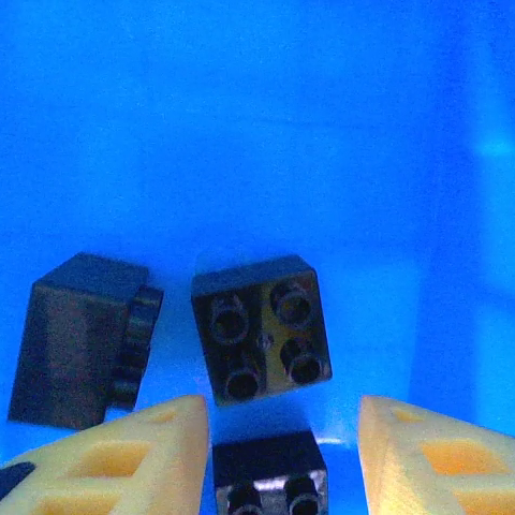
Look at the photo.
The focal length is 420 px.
(1) Before grasping the blue tray at (457, 161), does the gripper need to go left?
a) No
b) Yes
Solution: a
(2) how much further forward from the fingertips to the blue tray at (457, 161)
a) 9.4 cm
b) 17.3 cm
c) 2.8 cm
d) 5.1 cm
Solution: d
